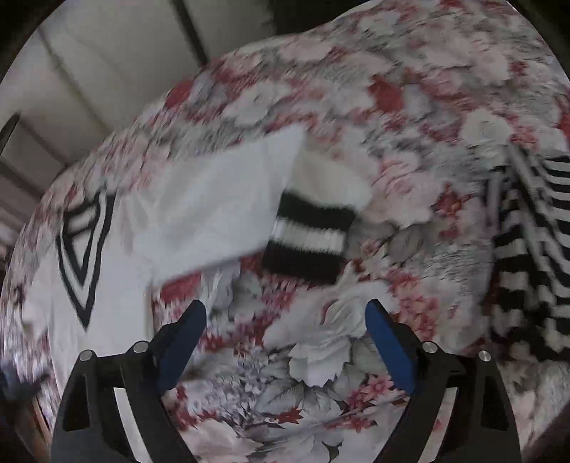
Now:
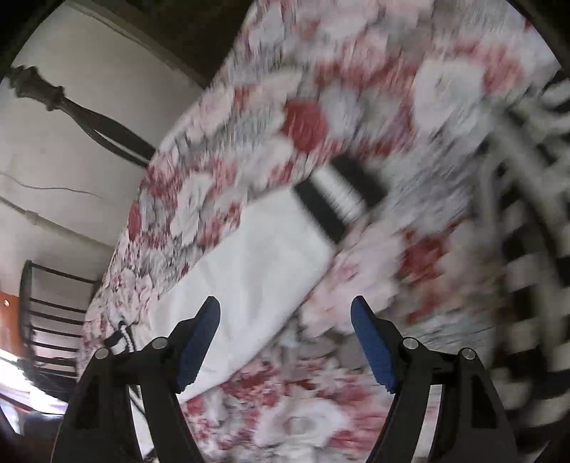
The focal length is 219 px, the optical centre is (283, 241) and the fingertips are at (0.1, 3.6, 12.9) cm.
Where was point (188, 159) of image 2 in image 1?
[271, 68]
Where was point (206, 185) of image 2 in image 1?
[283, 92]
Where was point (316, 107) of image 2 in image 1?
[398, 90]
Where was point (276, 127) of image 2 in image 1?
[362, 85]
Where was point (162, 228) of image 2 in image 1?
[213, 108]
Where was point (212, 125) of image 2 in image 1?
[302, 57]
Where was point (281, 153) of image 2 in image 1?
[363, 102]
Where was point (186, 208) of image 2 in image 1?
[250, 102]
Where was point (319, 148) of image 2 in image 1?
[393, 114]
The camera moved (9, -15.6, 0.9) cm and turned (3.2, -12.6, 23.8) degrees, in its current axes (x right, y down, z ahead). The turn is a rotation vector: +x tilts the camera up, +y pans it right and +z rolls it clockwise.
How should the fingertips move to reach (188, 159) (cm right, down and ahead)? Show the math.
In image 1: (271, 68)
Lens distortion: too large to triangulate
Depth: about 27.9 cm
Right of the camera: about -13.7 cm
Down from the camera: about -11.9 cm
From the fingertips = (right, down, depth) - fingertips = (-13.7, -11.9, 27.9) - (0.1, 3.6, 12.9) = (-13.8, -15.5, 15.0) cm
Between the fingers? no
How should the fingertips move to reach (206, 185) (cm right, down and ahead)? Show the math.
In image 1: (283, 92)
Lens distortion: too large to triangulate
Depth: about 25.8 cm
Right of the camera: about -9.8 cm
Down from the camera: about -7.1 cm
From the fingertips = (right, down, depth) - fingertips = (-9.8, -7.1, 25.8) - (0.1, 3.6, 12.9) = (-9.9, -10.7, 12.9) cm
Between the fingers? no
